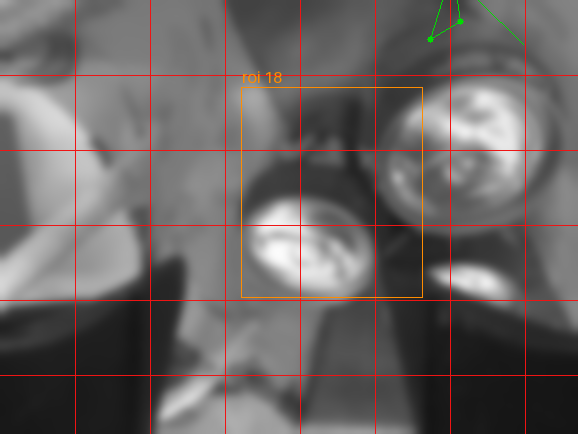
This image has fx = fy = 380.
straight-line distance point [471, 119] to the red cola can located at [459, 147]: 0.3 inches
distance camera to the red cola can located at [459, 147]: 4.5 inches
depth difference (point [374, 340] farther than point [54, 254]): 3.6 inches
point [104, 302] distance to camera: 3.8 inches
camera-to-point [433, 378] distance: 3.9 inches
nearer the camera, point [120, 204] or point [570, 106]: point [120, 204]
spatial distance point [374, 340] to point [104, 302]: 5.3 inches
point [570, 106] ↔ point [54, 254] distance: 6.6 inches
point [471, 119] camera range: 4.4 inches
